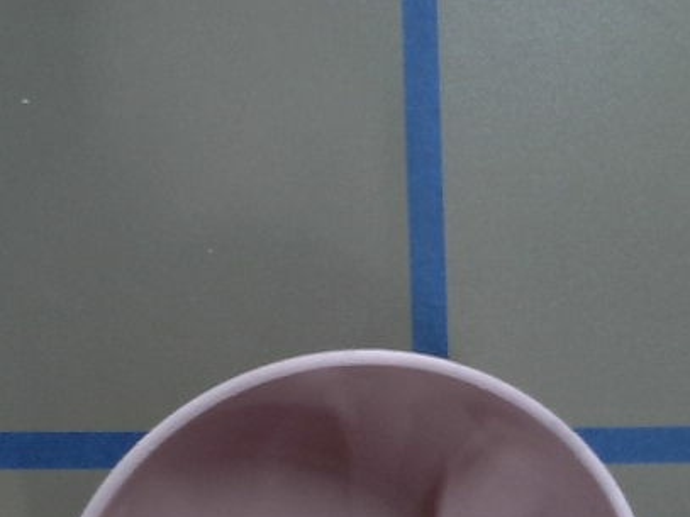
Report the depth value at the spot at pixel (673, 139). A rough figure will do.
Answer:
9 in.
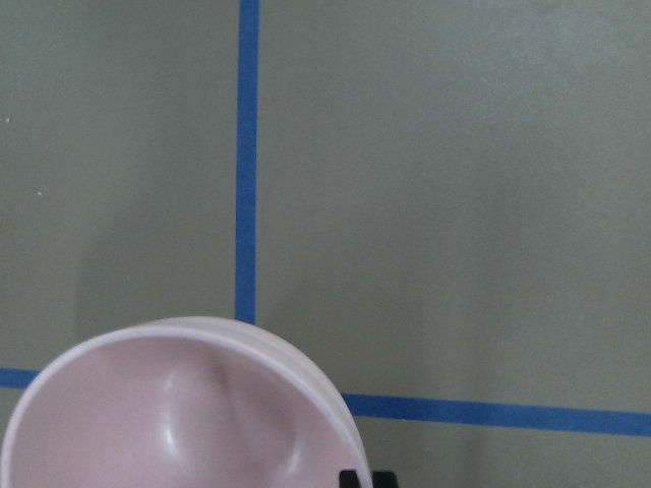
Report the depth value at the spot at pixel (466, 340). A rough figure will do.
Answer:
8 in.
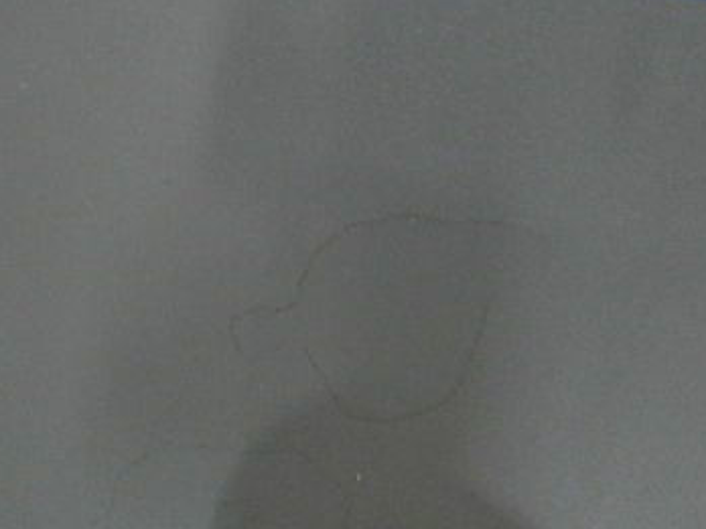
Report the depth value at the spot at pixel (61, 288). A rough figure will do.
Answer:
13 in.
